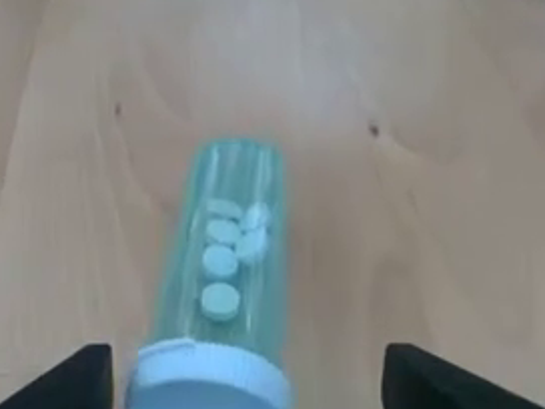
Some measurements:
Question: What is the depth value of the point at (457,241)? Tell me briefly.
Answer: About 0.157 metres.

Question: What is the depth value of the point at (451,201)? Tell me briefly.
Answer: About 0.166 metres.

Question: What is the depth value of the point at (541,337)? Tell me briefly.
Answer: About 0.139 metres.

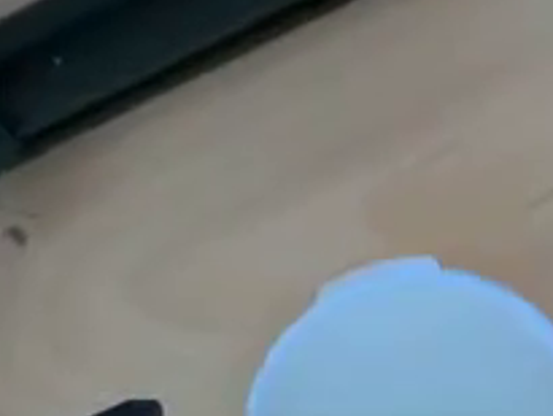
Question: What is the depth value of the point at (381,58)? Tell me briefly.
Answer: About 0.175 metres.

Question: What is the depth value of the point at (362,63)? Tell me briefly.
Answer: About 0.176 metres.

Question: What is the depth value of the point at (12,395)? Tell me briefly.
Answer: About 0.192 metres.

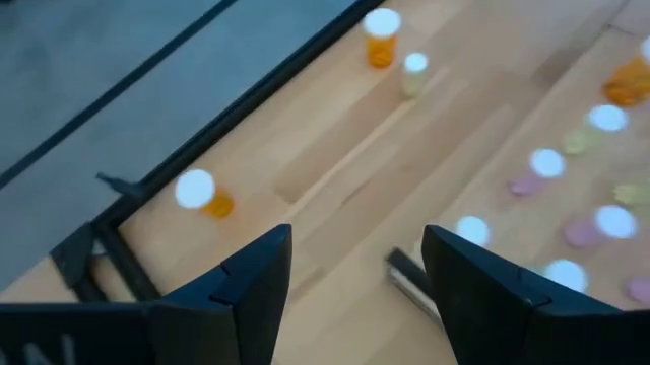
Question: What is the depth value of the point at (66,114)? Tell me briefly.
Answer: About 1.627 metres.

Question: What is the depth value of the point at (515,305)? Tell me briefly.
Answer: About 0.062 metres.

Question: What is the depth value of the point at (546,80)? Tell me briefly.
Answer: About 0.427 metres.

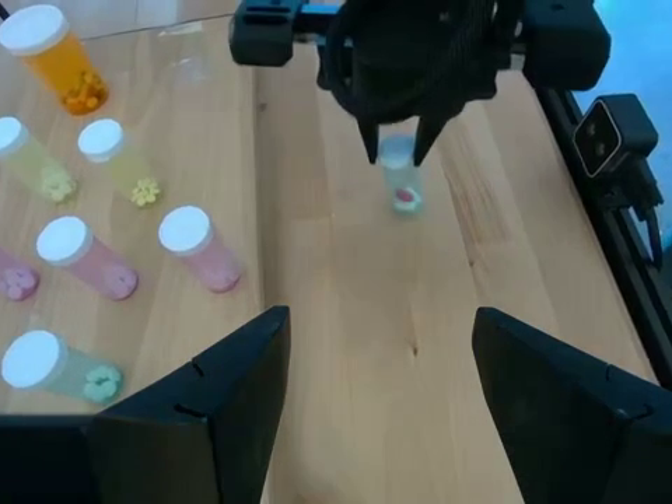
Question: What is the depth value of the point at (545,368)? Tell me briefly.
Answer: About 0.076 metres.

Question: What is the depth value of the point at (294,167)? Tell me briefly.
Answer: About 0.378 metres.

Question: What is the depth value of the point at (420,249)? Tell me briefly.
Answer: About 0.332 metres.

